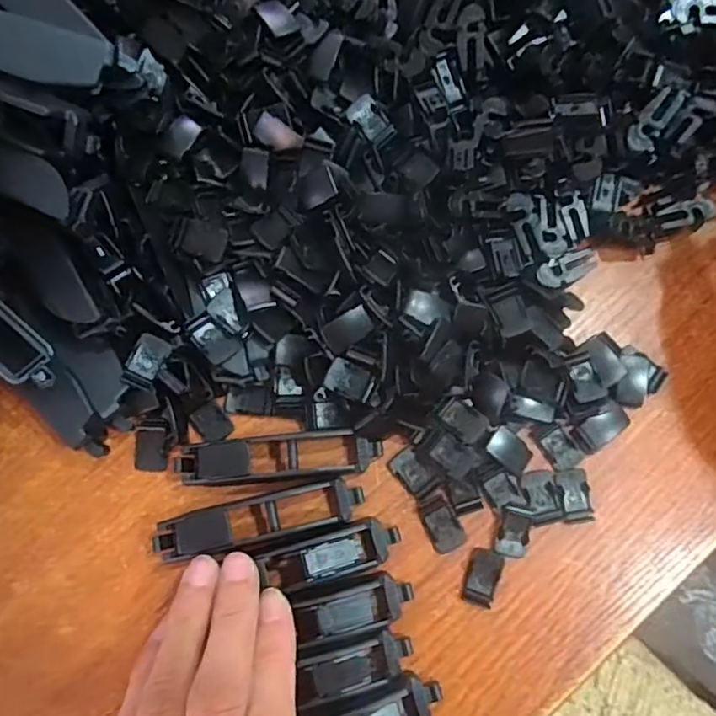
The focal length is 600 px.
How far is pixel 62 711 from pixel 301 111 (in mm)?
242

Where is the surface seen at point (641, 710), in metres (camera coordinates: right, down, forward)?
(0.134, 0.166, 0.283)

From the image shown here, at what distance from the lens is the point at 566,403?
0.237m

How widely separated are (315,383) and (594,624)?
14.0 centimetres

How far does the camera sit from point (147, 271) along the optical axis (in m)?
0.228

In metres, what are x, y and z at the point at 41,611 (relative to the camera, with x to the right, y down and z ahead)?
(-0.116, 0.093, 0.220)

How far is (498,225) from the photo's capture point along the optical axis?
24.7cm

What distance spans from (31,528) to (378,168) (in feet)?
0.636

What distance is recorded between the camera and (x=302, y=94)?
0.789 ft

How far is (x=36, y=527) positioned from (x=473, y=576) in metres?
0.167

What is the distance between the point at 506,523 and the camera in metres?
0.231

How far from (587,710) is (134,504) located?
0.762 feet

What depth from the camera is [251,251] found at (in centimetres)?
23.0

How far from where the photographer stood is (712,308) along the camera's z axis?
0.258m

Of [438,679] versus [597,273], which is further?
[597,273]

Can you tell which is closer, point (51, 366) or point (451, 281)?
point (51, 366)

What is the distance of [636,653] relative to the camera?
0.998 feet

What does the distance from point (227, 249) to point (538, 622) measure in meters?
0.185

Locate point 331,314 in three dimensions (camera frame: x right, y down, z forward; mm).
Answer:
(-10, -17, 234)

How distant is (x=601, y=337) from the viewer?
0.812 ft

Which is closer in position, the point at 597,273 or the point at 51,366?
the point at 51,366
